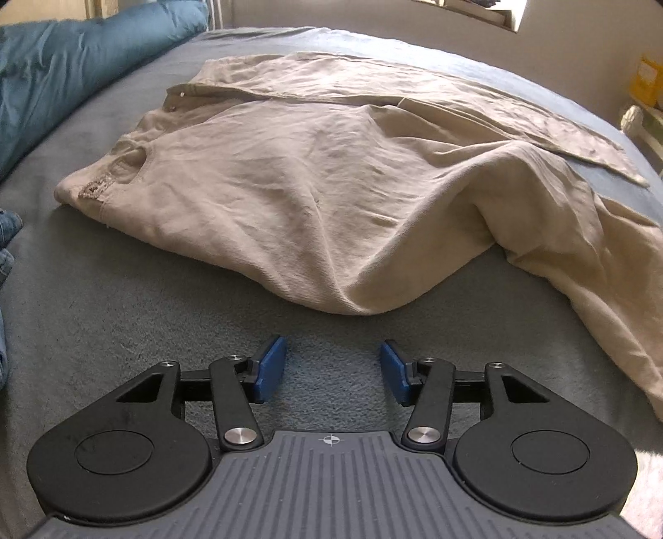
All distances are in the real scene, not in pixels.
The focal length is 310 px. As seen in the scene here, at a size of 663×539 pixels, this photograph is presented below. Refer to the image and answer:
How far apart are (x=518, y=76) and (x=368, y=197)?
810 millimetres

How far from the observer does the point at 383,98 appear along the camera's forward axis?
279 mm

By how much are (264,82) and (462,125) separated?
0.824 feet

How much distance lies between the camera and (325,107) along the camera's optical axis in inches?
10.72

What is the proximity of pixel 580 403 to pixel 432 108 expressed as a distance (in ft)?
0.909

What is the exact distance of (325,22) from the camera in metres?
1.101

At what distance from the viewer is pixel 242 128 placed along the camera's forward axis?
241 millimetres

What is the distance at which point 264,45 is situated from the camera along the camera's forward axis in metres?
0.505

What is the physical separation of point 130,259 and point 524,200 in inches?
9.92

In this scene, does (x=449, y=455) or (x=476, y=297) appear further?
(x=476, y=297)

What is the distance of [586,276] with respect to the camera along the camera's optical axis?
167 millimetres

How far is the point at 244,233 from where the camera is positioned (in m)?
0.174

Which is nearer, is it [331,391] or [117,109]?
[331,391]

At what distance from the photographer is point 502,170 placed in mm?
160

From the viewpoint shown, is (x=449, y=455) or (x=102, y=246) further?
(x=102, y=246)

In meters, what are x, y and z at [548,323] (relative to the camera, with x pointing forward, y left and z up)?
(0.160, -0.137, -0.035)

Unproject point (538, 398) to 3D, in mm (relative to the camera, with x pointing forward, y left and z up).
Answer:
(68, -58, -37)

